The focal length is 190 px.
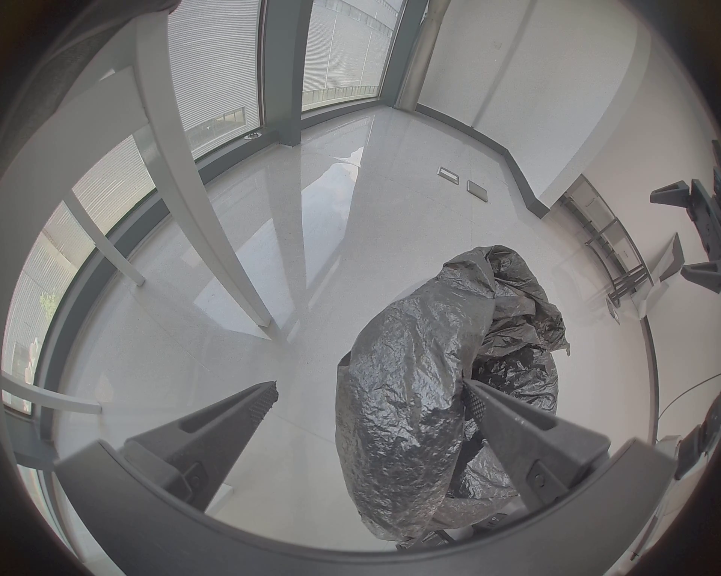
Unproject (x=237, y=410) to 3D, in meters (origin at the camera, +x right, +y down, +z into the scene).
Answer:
(-0.049, 0.048, 0.061)

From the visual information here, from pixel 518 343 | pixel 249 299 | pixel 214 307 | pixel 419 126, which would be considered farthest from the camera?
pixel 419 126

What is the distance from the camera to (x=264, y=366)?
1.041 feet

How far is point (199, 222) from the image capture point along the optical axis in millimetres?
125

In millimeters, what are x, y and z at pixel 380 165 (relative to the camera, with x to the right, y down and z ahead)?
(80, -512, 719)

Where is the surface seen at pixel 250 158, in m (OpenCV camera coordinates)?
(-0.424, -0.502, 0.597)

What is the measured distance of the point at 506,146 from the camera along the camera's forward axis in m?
1.40

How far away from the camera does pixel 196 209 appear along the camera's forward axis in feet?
0.38

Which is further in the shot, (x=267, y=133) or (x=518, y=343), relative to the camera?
(x=267, y=133)

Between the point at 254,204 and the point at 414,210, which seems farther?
the point at 414,210

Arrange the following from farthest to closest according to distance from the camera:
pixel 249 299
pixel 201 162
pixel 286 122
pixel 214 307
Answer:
1. pixel 286 122
2. pixel 201 162
3. pixel 214 307
4. pixel 249 299

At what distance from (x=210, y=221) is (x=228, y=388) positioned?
0.30 m

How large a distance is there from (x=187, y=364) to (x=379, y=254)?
1.608 feet

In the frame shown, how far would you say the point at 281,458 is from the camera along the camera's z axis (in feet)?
0.81

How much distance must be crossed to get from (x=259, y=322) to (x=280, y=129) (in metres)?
0.79

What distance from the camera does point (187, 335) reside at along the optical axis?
304mm

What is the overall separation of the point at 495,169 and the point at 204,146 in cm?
171.0

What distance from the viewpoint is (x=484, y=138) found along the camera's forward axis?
1.45 metres

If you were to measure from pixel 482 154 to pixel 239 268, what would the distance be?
189.6cm

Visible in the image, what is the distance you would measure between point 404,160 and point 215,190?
0.78 m

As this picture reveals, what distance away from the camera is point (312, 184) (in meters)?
0.57

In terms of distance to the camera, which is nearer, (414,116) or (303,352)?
(303,352)

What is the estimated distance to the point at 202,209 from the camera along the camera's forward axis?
123 mm
